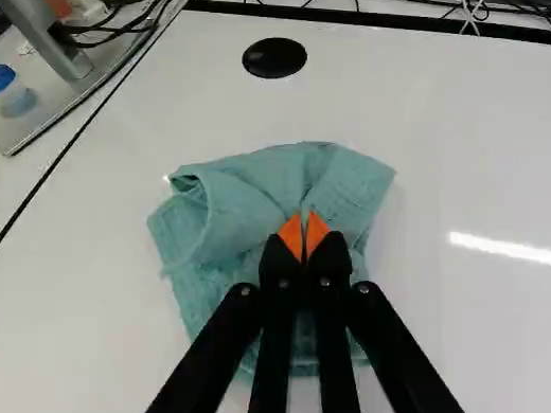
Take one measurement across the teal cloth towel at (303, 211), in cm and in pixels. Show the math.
Actual size ≈ 18.5 cm
Edges: (163, 261), (391, 181)
Size in pixels = √((391 − 163)² + (261 − 181)²) = 242 px
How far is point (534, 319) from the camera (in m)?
0.174
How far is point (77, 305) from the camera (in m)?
0.186
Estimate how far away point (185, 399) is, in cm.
8.2
